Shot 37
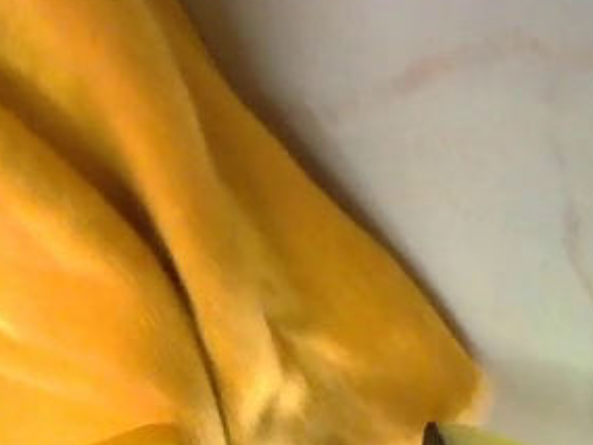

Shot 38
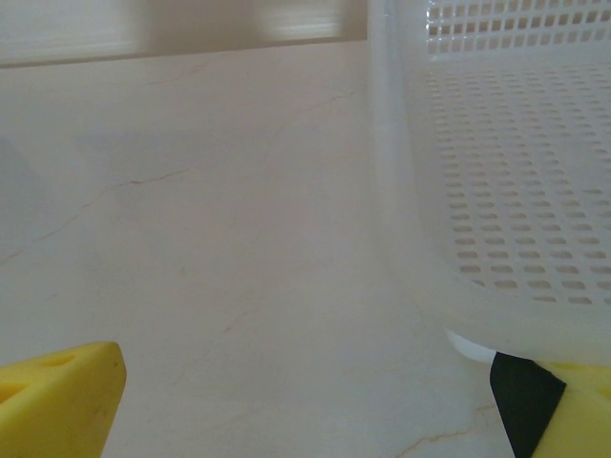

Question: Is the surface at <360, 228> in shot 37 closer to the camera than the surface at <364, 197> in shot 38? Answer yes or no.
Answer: Yes

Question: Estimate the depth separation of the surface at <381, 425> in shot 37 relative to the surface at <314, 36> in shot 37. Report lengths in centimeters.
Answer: About 2.4 cm

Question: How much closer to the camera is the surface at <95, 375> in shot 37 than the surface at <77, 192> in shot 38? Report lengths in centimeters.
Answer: 20.5 cm

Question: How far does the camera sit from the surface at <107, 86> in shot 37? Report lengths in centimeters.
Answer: About 7.7 cm

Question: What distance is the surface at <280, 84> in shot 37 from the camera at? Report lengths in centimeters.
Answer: About 8.0 cm

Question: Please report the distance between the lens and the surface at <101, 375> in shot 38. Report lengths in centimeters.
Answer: About 8.5 cm

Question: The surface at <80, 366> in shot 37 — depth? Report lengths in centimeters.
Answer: About 9.7 cm

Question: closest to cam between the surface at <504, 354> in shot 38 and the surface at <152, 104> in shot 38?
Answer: The surface at <504, 354> in shot 38

